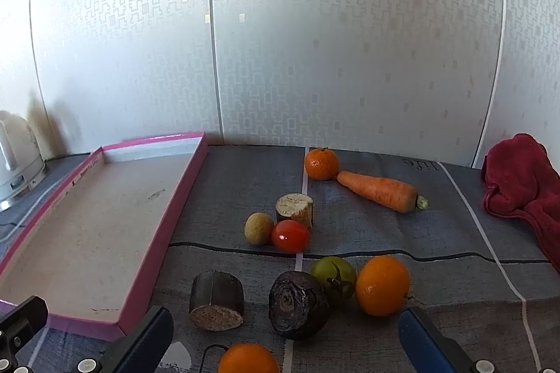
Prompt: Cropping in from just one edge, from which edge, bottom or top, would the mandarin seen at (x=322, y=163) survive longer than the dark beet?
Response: bottom

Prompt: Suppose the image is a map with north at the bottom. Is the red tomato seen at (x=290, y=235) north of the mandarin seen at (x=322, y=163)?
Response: yes

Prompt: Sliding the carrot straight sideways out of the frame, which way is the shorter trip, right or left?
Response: right

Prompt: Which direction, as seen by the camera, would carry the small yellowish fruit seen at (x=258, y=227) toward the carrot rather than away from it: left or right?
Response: right

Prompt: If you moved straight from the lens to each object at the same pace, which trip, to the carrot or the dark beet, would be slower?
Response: the carrot

